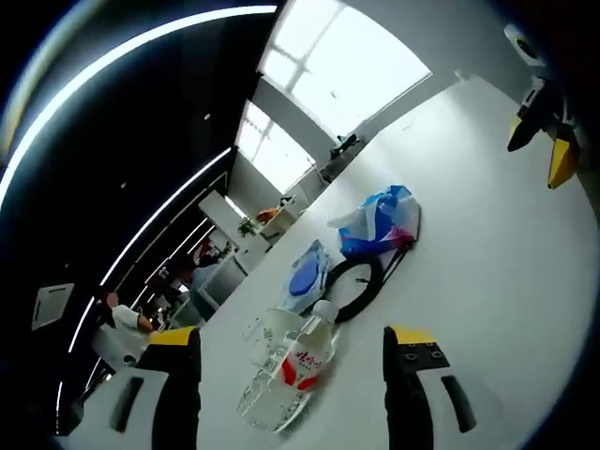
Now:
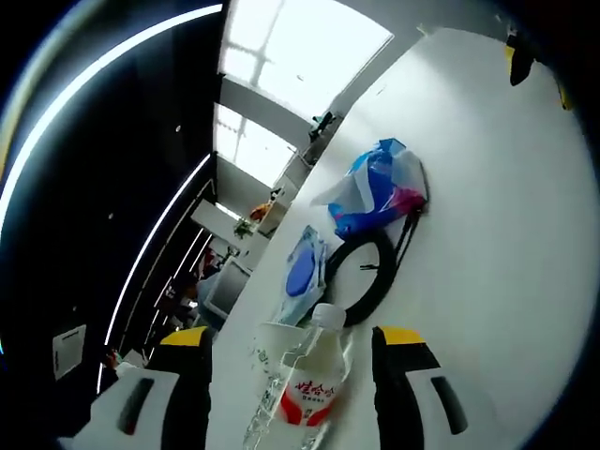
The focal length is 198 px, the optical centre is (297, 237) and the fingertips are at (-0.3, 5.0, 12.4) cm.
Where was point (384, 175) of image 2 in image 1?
[387, 216]
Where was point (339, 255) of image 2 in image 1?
[340, 269]
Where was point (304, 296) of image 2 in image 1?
[305, 296]
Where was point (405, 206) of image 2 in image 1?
[398, 242]
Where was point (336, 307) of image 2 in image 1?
[332, 305]
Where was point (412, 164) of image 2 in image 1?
[411, 210]
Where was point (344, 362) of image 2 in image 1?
[331, 347]
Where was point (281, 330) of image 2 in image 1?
[286, 315]
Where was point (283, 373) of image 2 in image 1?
[286, 344]
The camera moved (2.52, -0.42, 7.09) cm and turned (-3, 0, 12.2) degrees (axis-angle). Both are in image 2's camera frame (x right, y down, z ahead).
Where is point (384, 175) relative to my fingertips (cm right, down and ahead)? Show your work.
In image 1: (387, 216)
Lens distortion: too large to triangulate
Depth by eye ≈ 20.8 cm
Right of the camera ≈ 10.2 cm
Down from the camera ≈ -7.2 cm
Offset = (right, down, depth) − fingertips = (10.2, -7.2, 20.8) − (-0.3, 5.0, 12.4) = (10.5, -12.2, 8.4) cm
Would closing now pinch that exact spot? no
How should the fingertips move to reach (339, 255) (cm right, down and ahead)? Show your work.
In image 1: (340, 269)
Lens distortion: small
Without the rotation = (340, 269) rotated by (3, 0, -12.2) degrees = (344, 249)
Parallax in y = 249 − 255 = -6 px, too small to triangulate
Depth by eye ≈ 29.3 cm
Right of the camera ≈ 6.4 cm
Down from the camera ≈ 2.7 cm
Offset = (right, down, depth) − fingertips = (6.4, 2.7, 29.3) − (-0.3, 5.0, 12.4) = (6.7, -2.3, 16.9) cm
Would closing now pinch that exact spot? no
